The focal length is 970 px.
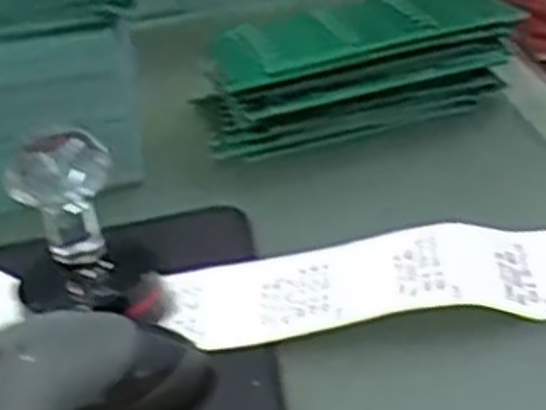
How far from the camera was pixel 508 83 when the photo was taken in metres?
0.500

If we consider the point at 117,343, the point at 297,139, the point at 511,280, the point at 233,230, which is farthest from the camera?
the point at 297,139

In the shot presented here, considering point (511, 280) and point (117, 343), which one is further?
point (511, 280)

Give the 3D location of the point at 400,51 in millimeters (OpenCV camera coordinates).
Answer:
(64, -77, 485)

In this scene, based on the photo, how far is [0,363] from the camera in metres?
0.295

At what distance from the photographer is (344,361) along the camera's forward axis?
32.6 cm

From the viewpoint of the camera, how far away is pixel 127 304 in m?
0.346

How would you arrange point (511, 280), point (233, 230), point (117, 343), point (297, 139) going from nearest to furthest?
point (117, 343) → point (511, 280) → point (233, 230) → point (297, 139)

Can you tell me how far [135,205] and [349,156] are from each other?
0.110m

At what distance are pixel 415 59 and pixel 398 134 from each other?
0.127 feet

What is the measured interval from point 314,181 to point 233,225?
2.45 inches

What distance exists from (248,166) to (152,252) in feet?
0.240

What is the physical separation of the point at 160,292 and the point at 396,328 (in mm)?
96

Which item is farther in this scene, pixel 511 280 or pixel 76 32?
pixel 76 32

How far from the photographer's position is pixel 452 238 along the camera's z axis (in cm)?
36.1

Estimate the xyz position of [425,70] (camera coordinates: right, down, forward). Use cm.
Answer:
(7.7, -6.8, 48.4)

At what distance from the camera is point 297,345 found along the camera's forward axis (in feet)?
1.104

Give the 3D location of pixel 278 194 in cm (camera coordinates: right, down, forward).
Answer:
(0.3, -0.5, 48.8)

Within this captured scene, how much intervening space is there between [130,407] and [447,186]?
22.8 cm

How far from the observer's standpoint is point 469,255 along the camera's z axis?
13.89 inches

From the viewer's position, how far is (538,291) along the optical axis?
13.49 inches

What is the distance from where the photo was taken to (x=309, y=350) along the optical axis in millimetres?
334

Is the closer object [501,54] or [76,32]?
[76,32]
